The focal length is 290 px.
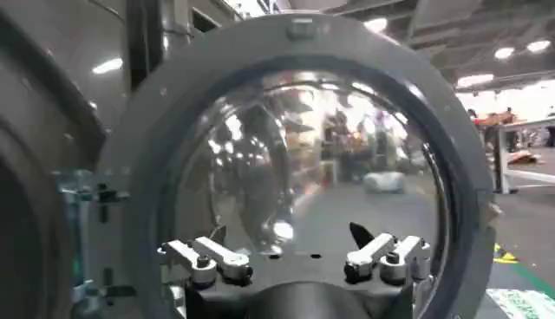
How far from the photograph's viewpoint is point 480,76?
299.25 inches

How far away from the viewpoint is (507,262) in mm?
1526

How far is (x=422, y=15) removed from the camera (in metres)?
6.45

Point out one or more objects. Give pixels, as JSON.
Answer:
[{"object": "door", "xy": [299, 48]}]

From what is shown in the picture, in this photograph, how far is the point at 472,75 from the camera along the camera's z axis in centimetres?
766.2

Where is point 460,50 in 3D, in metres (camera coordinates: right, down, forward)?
(4.977, -3.066, 7.735)

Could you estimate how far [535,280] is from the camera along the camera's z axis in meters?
1.35

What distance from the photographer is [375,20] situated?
6826 millimetres

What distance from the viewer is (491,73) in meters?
7.52

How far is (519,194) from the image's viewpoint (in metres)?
3.75

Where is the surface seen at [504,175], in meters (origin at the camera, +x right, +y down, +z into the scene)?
(2.932, 0.160, 3.682)
